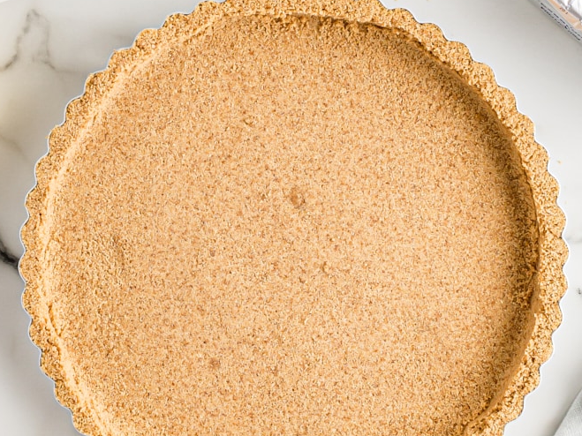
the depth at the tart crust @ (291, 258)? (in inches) 22.1 in or so.
